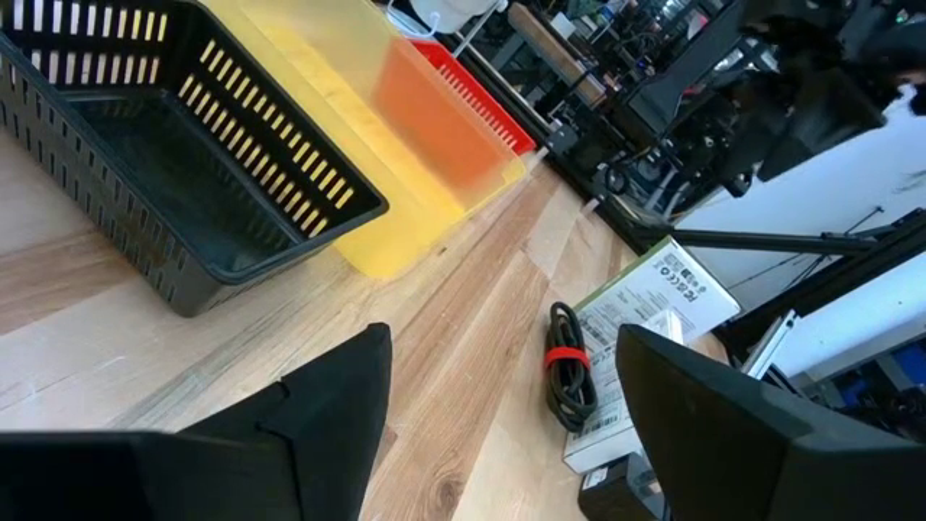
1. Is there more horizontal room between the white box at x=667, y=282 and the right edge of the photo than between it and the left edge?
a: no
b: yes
a
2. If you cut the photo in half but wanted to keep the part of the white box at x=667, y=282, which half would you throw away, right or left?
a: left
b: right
a
